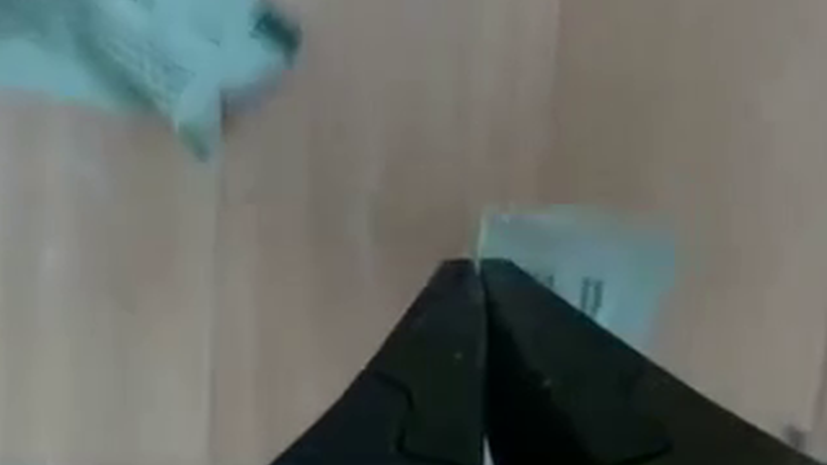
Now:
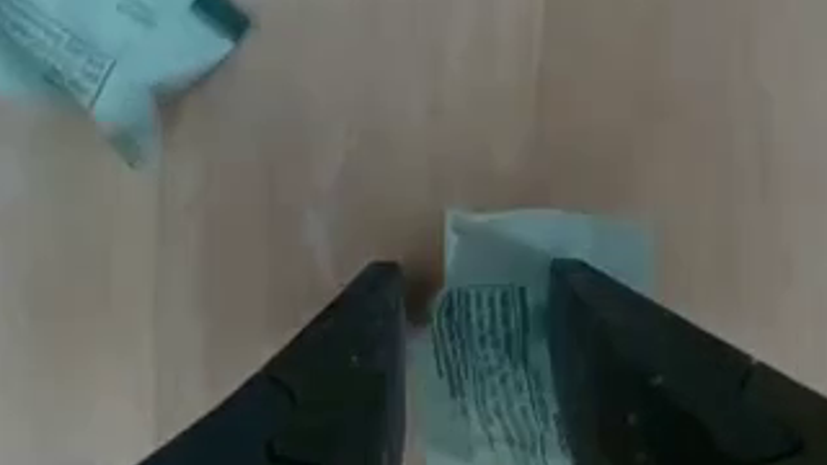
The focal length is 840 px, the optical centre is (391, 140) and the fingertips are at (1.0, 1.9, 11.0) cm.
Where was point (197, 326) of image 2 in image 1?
[250, 314]
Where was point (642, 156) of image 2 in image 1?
[647, 159]
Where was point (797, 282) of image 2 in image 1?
[785, 274]
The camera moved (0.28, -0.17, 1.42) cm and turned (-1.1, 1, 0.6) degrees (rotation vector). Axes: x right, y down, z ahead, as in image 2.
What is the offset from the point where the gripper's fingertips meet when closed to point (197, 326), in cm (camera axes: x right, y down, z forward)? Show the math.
Match in image 1: (250, 314)
Lens distortion: small
Corrected for the turn = (250, 314) rotated by (1.1, -1, -0.6) degrees = (237, 299)
Parallax in x = 237 - 197 = 40 px
Pixels from centre = 237 - 391 = -154 px
Depth = (focal length · move right - pixels from centre · move ahead) / parallax = (840 · 0.28 - (-154) · 1.42) / 40 = (235.2 - (-218.68)) / 40 = 453.88 / 40 = 11.3 cm
Right of the camera = (x - centre x) · depth / focal length = (197 - 391) · 11.3 / 840 = -2.6 cm
Down from the camera = (y - centre y) · depth / focal length = (326 - 140) · 11.3 / 840 = 2.5 cm
Offset = (right, down, depth) - fingertips = (-2.6, 2.5, 11.3) - (1.0, 1.9, 11.0) = (-3.6, 0.6, 0.3) cm
Between the fingers? maybe
